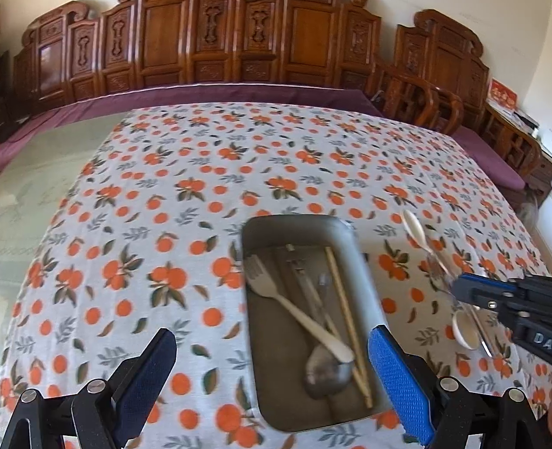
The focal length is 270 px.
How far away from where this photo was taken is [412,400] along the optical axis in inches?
2.60

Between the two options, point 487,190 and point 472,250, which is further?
point 487,190

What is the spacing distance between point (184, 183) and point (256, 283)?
0.700 ft

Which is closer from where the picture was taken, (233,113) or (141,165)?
(141,165)

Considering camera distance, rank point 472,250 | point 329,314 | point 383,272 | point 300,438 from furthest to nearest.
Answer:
point 472,250 > point 383,272 > point 329,314 > point 300,438

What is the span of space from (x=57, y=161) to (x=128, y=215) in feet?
1.080

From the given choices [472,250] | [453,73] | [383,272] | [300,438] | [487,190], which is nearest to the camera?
[300,438]

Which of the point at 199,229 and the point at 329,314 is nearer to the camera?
the point at 329,314

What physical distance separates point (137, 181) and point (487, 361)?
582mm

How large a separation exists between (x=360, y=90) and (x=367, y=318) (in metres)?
1.304

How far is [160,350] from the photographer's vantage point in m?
0.092

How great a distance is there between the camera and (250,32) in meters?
1.034

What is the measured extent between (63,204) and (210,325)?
1.117 feet

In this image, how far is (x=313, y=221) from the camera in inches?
11.71

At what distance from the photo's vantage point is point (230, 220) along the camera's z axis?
35.2 cm

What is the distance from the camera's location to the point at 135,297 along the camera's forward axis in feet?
0.845

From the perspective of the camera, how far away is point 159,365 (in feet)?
0.290

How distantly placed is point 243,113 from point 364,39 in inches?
38.32

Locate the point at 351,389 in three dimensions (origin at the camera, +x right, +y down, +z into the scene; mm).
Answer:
(73, 155, 213)

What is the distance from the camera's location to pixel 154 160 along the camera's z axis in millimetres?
441

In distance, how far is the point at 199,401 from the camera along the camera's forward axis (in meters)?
0.193

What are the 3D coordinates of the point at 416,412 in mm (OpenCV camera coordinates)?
(47, 59, 62)

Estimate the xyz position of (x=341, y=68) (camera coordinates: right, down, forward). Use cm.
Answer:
(32.5, -79.1, 115.5)
